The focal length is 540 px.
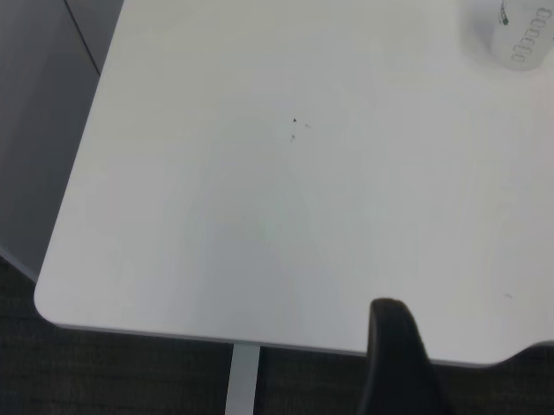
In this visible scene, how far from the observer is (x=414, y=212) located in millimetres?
528

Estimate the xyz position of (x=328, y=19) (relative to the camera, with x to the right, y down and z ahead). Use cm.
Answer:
(6.1, -22.3, 64.5)

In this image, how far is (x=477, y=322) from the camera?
0.477m

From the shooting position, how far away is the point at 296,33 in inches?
25.13

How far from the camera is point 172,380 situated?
4.526 feet

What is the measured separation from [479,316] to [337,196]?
6.75 inches

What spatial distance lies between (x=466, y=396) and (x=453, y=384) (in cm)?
3.7

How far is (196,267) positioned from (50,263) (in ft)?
0.457

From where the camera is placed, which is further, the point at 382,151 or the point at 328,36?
the point at 328,36

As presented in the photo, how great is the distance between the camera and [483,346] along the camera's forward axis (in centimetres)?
46.8

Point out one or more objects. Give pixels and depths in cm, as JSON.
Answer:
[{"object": "cup", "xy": [514, 32], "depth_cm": 56.1}]

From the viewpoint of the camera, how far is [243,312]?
1.611 feet

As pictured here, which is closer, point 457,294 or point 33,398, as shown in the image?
point 457,294

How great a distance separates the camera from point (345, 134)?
1.878 feet

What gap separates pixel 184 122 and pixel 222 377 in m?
0.948

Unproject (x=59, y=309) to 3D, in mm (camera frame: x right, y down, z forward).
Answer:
(-199, 94, 500)

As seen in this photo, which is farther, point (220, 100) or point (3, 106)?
point (3, 106)

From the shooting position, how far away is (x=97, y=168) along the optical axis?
0.567 meters
